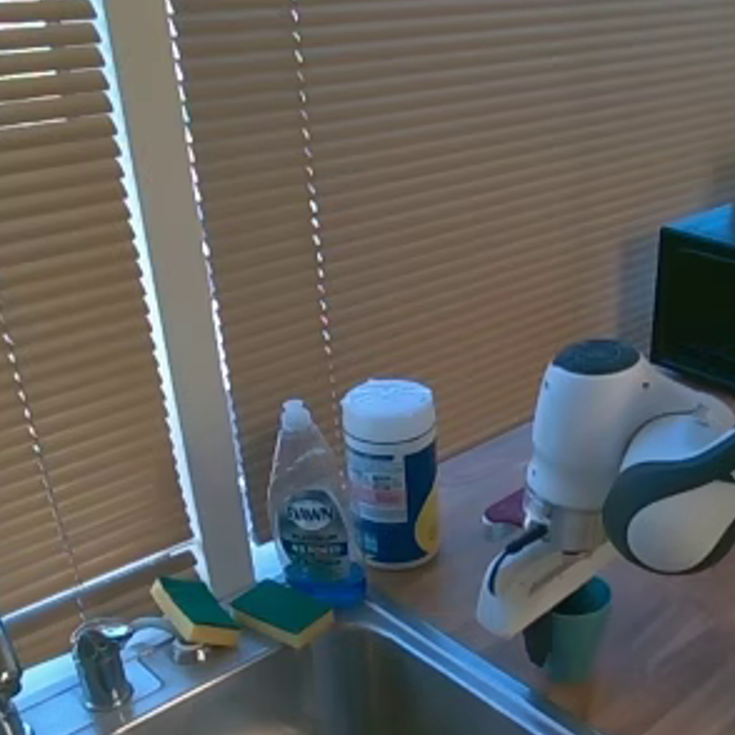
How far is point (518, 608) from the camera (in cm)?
89.3
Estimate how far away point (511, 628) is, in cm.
90.0
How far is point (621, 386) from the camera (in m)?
0.802
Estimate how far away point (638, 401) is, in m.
0.815
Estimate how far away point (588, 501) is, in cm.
86.1
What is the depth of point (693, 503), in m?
0.736
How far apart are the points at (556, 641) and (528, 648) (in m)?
0.040
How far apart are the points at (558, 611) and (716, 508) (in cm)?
30.9
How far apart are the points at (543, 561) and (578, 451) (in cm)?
11.3
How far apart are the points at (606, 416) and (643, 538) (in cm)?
11.4
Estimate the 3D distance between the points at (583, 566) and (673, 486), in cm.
23.1
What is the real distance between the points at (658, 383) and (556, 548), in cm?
17.7
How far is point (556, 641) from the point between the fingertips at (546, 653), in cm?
1.7
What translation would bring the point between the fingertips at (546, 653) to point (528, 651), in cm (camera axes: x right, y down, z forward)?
-1.9, -0.6, -2.0
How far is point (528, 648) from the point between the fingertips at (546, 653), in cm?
3.1
